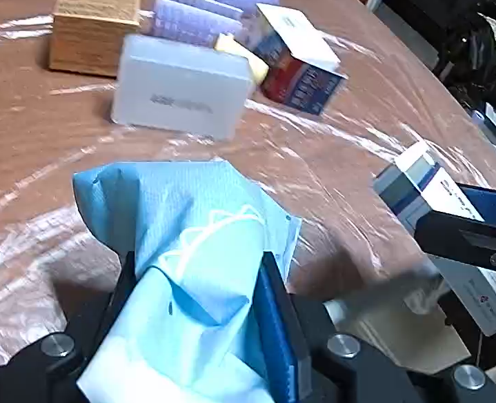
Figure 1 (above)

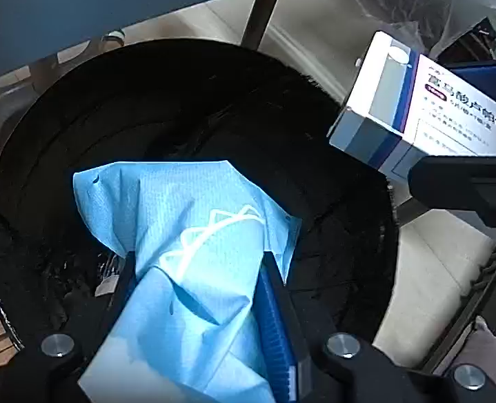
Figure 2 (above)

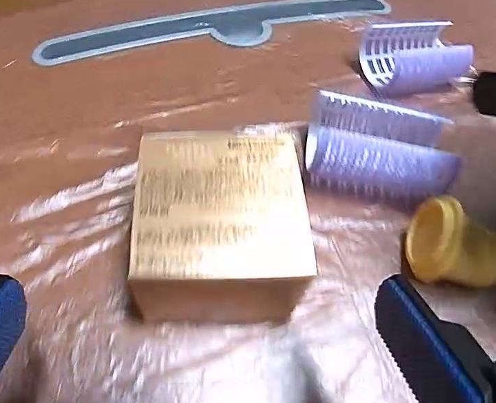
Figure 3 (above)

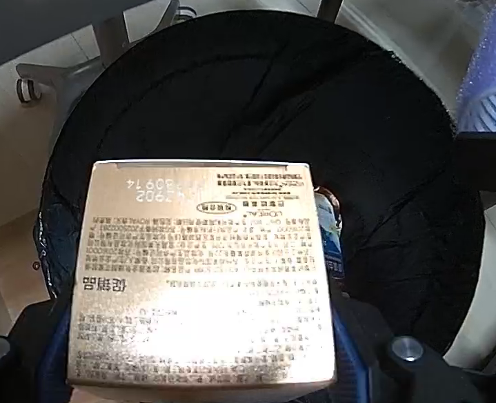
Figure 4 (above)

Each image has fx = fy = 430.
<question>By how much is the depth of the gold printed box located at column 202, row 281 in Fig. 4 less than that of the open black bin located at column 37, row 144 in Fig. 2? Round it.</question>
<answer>5 inches</answer>
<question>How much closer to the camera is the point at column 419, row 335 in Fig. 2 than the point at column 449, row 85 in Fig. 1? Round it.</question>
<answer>27 inches</answer>
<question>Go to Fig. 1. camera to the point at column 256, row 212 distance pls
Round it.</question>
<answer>4 inches</answer>
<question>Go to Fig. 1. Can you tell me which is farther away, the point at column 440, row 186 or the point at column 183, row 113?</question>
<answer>the point at column 183, row 113</answer>
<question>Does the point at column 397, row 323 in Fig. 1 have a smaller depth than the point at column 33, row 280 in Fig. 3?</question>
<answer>no</answer>
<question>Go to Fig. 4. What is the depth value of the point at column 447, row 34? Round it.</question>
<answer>42 inches</answer>
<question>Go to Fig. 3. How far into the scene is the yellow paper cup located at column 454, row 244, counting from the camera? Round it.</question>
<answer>6 inches</answer>
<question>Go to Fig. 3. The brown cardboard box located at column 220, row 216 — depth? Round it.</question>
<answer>5 inches</answer>
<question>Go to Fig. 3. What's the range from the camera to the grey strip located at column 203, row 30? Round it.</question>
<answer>10 inches</answer>
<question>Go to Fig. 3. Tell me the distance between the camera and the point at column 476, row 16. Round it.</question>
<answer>13 inches</answer>
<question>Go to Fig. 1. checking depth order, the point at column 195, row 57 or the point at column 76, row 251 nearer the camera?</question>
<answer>the point at column 76, row 251</answer>
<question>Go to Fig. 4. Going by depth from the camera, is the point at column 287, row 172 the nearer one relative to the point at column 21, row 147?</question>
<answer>yes</answer>
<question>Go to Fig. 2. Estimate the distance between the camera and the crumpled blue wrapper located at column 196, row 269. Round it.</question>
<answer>4 inches</answer>
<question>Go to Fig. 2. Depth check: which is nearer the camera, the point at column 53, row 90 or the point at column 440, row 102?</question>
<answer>the point at column 440, row 102</answer>
